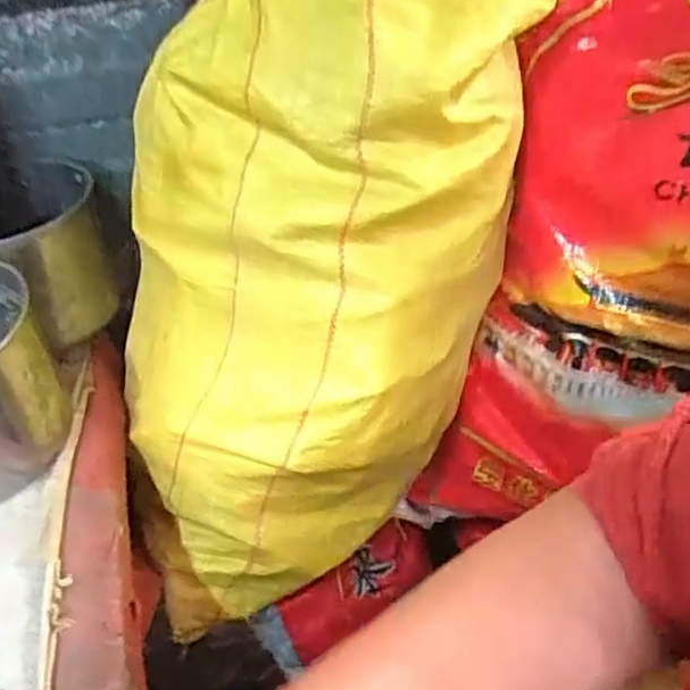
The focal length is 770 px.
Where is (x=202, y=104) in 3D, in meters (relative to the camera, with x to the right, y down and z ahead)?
(-0.076, -0.125, 0.439)

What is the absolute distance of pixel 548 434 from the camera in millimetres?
518

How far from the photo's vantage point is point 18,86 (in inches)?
21.28

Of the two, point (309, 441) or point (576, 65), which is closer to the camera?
point (309, 441)

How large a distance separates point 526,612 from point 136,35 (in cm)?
44.2

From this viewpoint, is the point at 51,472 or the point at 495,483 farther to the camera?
the point at 495,483

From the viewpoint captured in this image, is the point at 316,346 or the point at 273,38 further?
the point at 316,346

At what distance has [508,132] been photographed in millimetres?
477

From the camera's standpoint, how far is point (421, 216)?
1.464ft

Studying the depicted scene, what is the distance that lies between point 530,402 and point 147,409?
0.858 ft

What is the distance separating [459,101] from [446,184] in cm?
4.2

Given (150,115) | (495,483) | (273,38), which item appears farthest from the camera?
(495,483)

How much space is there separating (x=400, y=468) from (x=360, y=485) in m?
0.035

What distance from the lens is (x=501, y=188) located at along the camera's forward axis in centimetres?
48.8

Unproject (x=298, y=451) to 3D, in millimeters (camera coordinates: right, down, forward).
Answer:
(-29, 70, 483)

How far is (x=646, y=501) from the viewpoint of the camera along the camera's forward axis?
11.79 inches

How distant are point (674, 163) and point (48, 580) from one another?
1.366 ft

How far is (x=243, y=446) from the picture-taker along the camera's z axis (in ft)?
1.615

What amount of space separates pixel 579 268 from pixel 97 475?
1.065 feet

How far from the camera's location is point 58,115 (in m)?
0.556

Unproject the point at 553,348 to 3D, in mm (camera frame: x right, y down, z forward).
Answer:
(138, 6, 518)

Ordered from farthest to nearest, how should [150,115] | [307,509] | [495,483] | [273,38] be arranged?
1. [495,483]
2. [307,509]
3. [150,115]
4. [273,38]

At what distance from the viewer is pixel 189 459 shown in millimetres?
506
